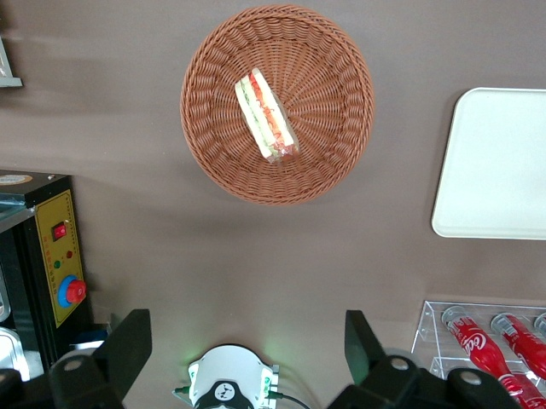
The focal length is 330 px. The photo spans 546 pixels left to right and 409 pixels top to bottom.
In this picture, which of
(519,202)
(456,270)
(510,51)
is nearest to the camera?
(510,51)

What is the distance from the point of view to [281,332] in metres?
0.712

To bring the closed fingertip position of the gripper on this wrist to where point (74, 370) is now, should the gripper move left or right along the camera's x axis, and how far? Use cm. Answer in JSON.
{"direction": "left", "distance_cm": 5.0}

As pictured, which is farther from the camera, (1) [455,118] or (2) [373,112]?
(1) [455,118]

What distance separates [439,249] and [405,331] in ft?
0.659

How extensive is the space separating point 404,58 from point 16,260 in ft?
2.214

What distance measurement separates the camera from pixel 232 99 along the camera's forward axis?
1.758ft

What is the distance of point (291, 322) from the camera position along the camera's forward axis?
2.306ft

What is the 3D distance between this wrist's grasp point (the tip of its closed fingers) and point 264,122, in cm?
34.4

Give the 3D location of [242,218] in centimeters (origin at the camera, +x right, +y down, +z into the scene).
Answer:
(-6.1, 1.8, 62.1)

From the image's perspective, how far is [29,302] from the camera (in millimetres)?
525

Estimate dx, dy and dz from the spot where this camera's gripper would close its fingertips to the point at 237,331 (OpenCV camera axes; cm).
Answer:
(-6.9, 21.3, 54.9)

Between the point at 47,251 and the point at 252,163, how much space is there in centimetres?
36.9

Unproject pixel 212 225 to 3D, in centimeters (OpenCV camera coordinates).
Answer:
(-11.8, 3.1, 62.6)

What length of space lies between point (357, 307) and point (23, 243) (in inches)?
23.77

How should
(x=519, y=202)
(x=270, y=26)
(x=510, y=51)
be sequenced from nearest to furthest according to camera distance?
(x=270, y=26)
(x=510, y=51)
(x=519, y=202)

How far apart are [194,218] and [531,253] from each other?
65.3 centimetres

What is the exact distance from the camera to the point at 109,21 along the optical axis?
508mm

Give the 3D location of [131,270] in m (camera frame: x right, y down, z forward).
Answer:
(-0.288, 0.124, 0.663)

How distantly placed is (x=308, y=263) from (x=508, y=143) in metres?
0.410

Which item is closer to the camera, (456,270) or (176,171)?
(176,171)

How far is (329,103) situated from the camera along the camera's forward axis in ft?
1.755

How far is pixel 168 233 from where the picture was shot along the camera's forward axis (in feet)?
2.080

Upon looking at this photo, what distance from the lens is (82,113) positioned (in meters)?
0.557

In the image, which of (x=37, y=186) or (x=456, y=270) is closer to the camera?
(x=37, y=186)

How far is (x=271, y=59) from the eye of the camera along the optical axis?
1.691 feet

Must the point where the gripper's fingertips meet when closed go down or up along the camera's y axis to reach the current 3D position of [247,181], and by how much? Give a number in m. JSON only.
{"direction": "up", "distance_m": 0.100}
